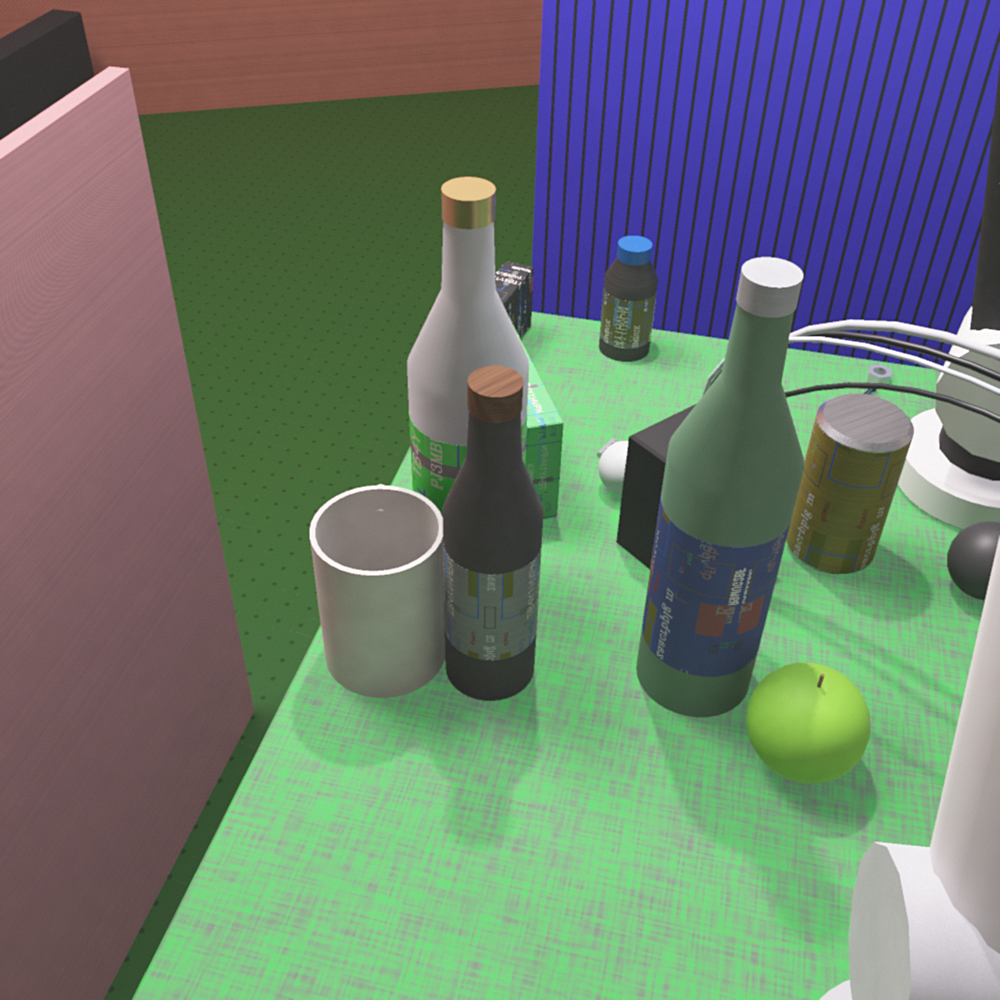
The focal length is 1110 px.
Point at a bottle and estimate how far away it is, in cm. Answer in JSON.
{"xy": [628, 302], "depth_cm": 99.2}
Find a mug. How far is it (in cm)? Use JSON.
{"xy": [380, 608], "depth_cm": 67.1}
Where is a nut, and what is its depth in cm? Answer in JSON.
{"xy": [878, 374], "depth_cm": 100.6}
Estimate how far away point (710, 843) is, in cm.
64.8
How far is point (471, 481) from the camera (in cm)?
62.7
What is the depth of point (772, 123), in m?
1.225
